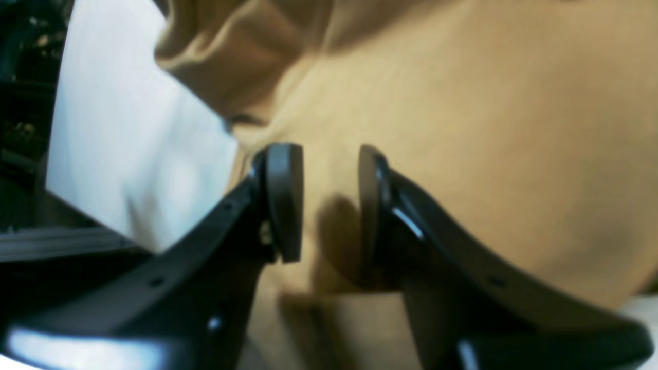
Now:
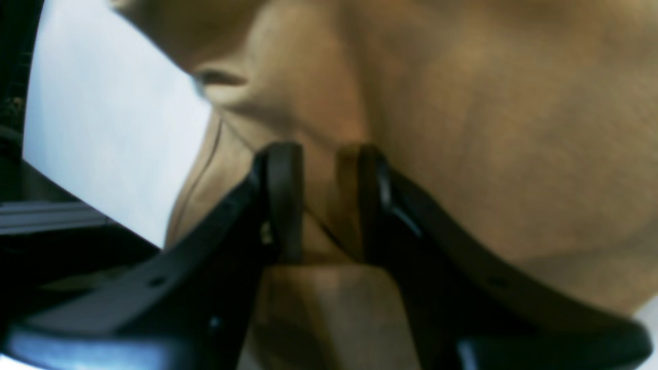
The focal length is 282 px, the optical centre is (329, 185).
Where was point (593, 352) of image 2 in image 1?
on the gripper
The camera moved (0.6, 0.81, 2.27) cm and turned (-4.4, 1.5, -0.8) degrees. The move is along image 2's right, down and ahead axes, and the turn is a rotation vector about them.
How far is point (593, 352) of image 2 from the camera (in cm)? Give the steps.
In image 1: it moves with the camera, so can't triangulate
Estimated depth ~ 4.0 cm
